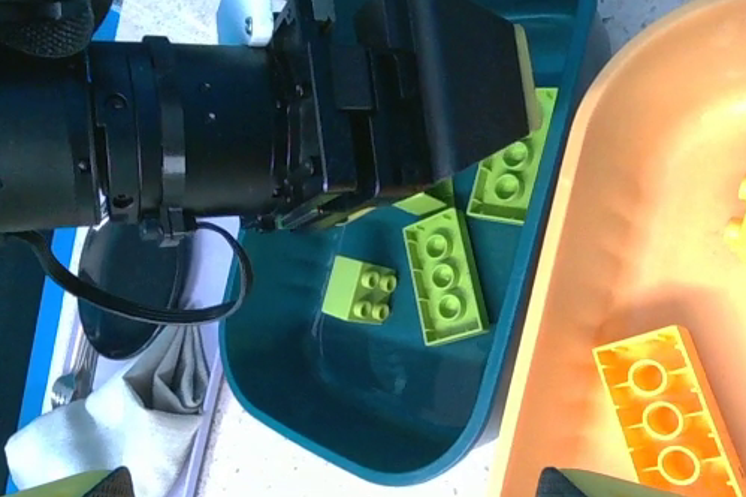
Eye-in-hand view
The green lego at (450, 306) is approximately 1.3 inches in width.
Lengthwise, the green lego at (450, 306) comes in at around 2.5 inches.
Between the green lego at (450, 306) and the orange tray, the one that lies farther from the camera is the green lego.
